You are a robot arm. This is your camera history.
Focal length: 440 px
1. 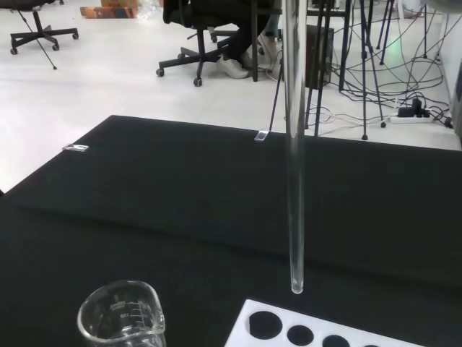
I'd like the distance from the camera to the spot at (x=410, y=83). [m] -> Approximately 3.03 m.
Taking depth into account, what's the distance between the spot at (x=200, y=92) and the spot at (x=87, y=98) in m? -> Roughly 0.78 m.
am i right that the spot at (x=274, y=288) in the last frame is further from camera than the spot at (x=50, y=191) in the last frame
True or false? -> False.
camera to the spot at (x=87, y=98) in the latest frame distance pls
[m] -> Roughly 3.05 m.
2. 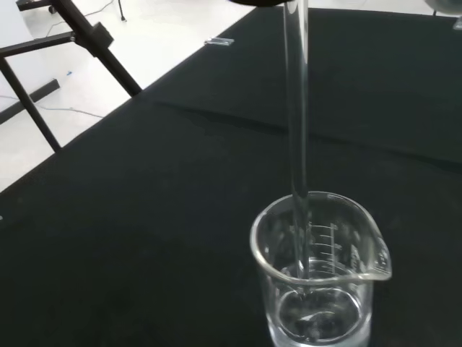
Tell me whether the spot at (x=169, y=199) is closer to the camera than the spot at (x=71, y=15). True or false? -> True.
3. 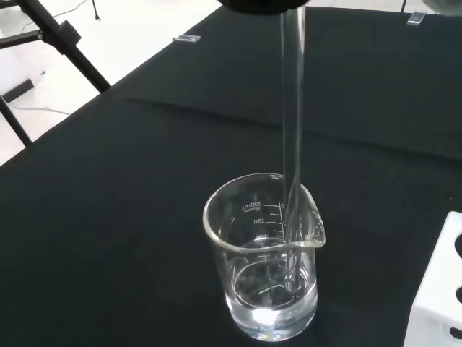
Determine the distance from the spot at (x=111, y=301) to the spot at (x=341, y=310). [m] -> It's about 0.18 m.
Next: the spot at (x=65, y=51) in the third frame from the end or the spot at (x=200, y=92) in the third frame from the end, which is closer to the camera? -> That would be the spot at (x=200, y=92) in the third frame from the end.
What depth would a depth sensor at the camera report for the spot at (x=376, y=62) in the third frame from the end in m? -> It's about 3.38 m away.
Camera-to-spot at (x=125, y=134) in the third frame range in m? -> The depth is 0.53 m.
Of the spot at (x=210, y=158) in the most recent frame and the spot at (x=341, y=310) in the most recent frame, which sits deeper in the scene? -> The spot at (x=210, y=158) in the most recent frame.
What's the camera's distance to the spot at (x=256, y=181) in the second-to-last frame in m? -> Maybe 0.43 m.
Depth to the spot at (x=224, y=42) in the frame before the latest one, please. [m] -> The depth is 0.70 m.
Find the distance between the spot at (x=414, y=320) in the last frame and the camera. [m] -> It's 0.23 m away.
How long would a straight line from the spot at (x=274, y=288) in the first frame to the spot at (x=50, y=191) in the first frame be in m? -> The distance is about 0.41 m.
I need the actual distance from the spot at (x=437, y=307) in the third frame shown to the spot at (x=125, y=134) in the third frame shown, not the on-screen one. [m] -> 0.41 m
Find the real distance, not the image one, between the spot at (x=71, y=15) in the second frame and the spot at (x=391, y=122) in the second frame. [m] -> Straight line: 0.42 m.
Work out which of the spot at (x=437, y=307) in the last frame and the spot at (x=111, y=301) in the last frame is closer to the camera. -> The spot at (x=437, y=307) in the last frame is closest.
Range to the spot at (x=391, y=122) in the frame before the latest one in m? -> 0.47 m or so.
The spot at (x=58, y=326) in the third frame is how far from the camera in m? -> That's 0.34 m.
